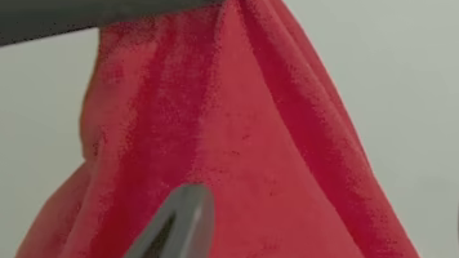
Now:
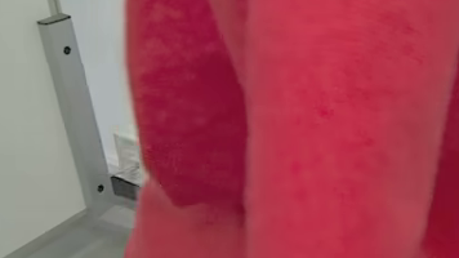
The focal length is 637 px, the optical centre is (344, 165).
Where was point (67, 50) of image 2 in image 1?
hidden
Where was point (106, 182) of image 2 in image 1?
hidden
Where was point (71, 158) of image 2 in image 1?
hidden
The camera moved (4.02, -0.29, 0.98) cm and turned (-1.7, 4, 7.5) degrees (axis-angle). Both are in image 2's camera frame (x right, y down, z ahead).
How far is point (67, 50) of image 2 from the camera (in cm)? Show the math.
Same point in image 1: hidden, so can't triangulate
Depth ≈ 86.4 cm
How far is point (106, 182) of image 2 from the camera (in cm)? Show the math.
Same point in image 1: hidden, so can't triangulate
Depth ≈ 95.6 cm
